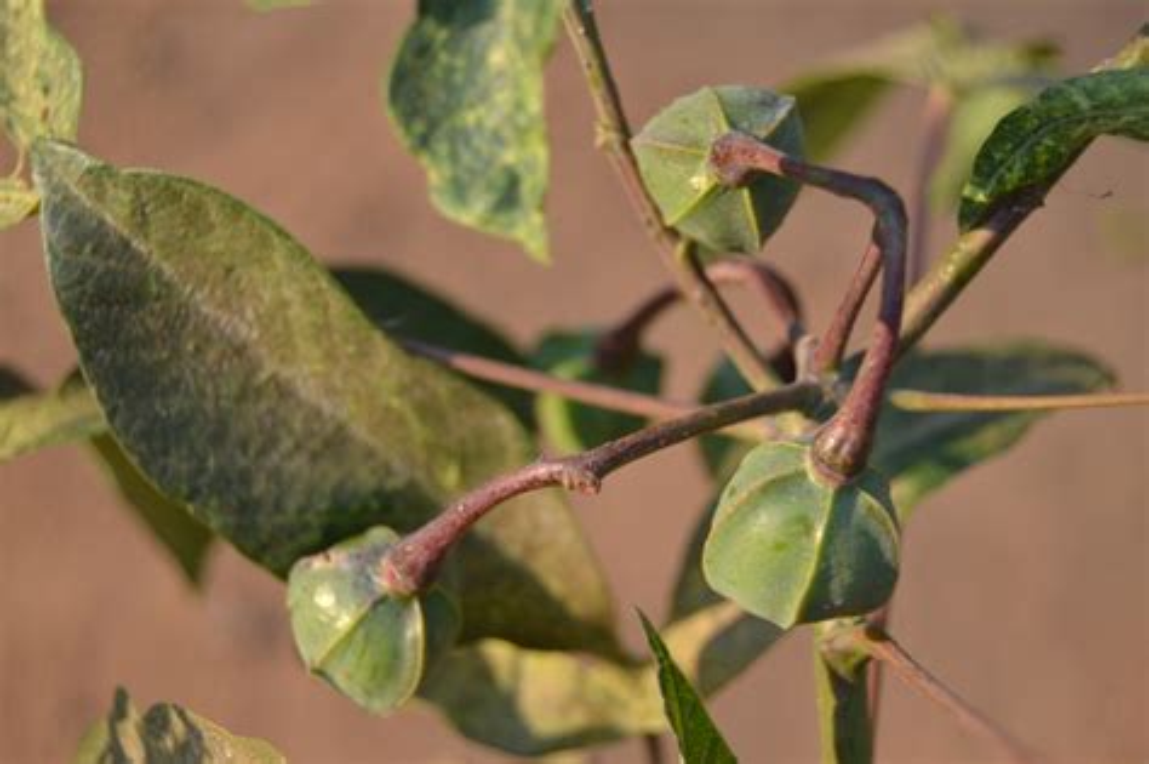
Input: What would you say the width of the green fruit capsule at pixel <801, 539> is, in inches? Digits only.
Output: 0.6
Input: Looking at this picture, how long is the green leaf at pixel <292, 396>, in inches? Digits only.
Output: 2.8
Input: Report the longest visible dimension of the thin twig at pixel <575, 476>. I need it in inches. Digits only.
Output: 1.6
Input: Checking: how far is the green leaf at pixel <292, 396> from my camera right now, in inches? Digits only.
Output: 11.0
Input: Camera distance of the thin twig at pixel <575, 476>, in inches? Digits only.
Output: 9.5
